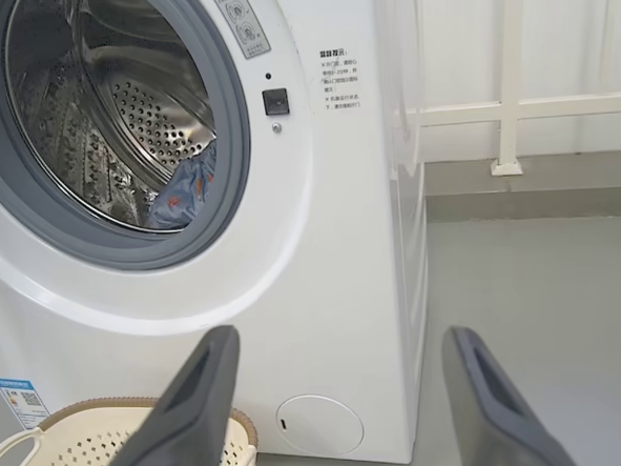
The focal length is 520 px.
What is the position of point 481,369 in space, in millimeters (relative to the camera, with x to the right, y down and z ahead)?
(29, 23, 86)

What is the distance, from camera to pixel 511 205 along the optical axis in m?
1.13

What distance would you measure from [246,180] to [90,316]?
26.3cm

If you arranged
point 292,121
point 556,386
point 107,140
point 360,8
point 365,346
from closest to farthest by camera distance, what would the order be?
point 360,8, point 292,121, point 365,346, point 556,386, point 107,140

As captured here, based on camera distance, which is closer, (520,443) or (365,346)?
(520,443)

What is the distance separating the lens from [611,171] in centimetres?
112.2

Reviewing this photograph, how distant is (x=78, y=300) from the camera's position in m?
0.60

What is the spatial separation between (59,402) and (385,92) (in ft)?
1.88

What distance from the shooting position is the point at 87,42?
0.74 meters

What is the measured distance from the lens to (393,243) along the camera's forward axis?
45.6 cm

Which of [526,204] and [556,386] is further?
[526,204]

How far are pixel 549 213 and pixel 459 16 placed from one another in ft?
1.51

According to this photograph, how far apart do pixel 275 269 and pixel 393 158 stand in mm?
154

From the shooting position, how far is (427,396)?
697 millimetres

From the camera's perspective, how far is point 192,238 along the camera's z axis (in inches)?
20.48

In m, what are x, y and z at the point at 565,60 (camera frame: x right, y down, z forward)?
(0.523, -0.352, 1.058)

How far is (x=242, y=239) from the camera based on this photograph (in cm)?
50.9

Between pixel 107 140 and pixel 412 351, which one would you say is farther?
pixel 107 140

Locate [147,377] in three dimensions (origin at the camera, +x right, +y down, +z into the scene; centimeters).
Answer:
(-19.1, 17.0, 60.5)

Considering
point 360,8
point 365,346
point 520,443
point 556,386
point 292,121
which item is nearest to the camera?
point 520,443

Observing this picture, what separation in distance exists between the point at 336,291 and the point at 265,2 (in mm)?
253

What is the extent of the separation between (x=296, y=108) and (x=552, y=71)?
33.51 inches

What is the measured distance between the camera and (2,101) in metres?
0.55
